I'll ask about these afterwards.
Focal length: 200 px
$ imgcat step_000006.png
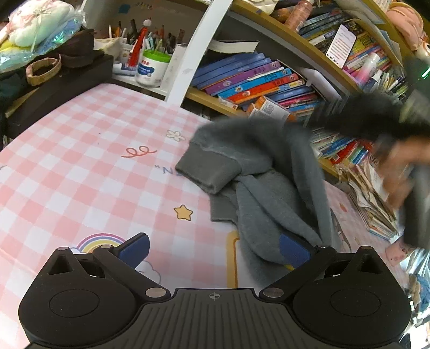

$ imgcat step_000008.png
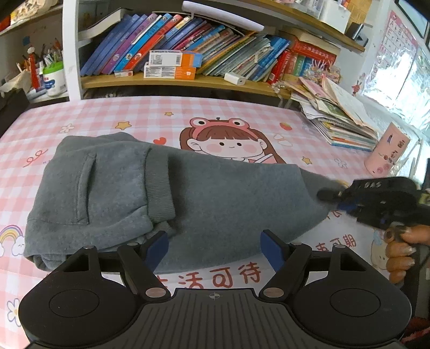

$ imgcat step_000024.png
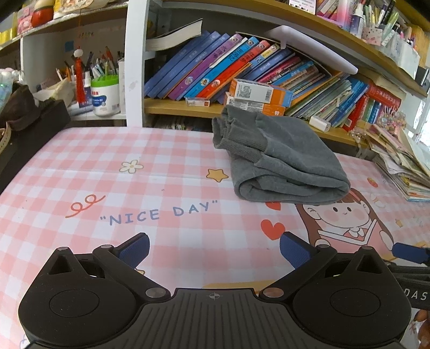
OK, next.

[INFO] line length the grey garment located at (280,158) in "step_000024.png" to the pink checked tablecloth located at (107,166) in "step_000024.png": 26.9 centimeters
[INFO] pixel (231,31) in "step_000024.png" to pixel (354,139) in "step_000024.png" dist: 47.7 centimeters
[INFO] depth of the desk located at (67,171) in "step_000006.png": 20.9 centimeters
